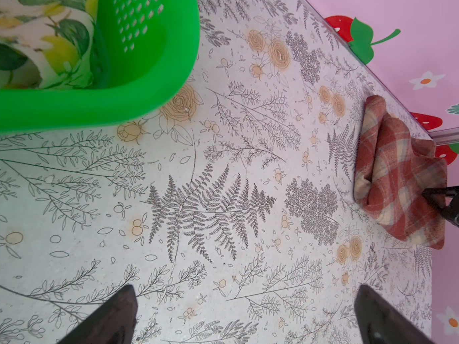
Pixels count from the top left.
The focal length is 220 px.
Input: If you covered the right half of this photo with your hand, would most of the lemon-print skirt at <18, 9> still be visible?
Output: yes
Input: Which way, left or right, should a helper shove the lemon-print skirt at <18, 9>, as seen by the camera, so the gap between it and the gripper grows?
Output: left
